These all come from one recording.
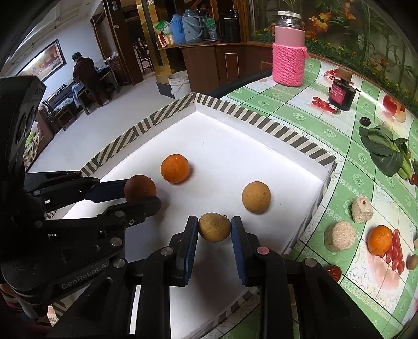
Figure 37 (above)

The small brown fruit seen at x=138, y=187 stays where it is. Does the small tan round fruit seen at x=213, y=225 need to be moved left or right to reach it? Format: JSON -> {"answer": "left"}
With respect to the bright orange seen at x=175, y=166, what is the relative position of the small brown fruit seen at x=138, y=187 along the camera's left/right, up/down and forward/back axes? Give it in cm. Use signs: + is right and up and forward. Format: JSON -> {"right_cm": -3.2, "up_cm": -2.1, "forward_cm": -1.7}
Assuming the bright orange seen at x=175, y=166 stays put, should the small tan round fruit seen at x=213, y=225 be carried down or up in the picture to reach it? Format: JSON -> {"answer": "up"}
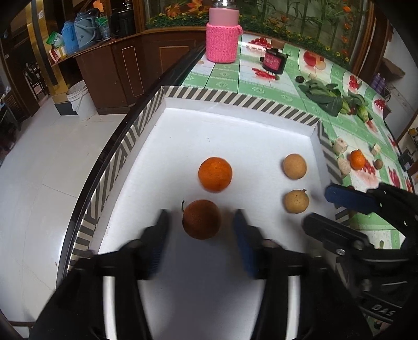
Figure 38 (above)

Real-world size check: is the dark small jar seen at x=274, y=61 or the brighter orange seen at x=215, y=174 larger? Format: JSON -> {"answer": "dark small jar"}
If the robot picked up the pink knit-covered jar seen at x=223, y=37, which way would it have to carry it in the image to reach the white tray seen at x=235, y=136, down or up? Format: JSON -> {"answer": "down"}
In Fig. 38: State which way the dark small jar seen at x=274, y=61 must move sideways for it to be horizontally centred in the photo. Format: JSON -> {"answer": "left"}
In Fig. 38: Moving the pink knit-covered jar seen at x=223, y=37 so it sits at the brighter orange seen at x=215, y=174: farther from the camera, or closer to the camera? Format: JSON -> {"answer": "closer"}
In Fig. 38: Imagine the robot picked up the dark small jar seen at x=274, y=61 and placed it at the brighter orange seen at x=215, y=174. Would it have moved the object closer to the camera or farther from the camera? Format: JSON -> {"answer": "closer"}
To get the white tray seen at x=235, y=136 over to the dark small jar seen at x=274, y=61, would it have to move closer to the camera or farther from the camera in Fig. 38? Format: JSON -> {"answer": "farther"}
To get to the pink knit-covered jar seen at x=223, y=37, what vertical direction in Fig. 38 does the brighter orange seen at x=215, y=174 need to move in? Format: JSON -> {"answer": "up"}
